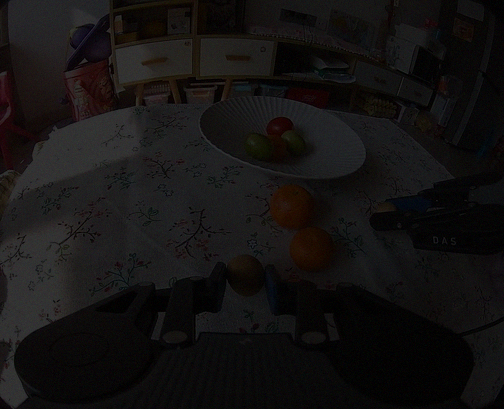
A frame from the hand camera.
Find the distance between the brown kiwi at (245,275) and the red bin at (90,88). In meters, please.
Straight line: 1.188 m.

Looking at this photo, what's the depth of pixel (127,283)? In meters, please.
I'd estimate 0.163 m.

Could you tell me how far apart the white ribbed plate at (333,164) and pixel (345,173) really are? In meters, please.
Straight line: 0.038 m.

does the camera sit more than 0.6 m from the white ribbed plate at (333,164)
no

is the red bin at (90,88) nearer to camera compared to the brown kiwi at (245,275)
no

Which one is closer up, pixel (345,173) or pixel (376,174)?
Pixel (345,173) is the nearer one.

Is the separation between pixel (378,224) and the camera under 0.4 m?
yes

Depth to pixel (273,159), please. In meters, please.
0.267 m from the camera.

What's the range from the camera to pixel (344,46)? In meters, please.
Roughly 1.036 m.

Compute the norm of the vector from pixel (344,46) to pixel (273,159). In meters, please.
It comes to 1.344 m.

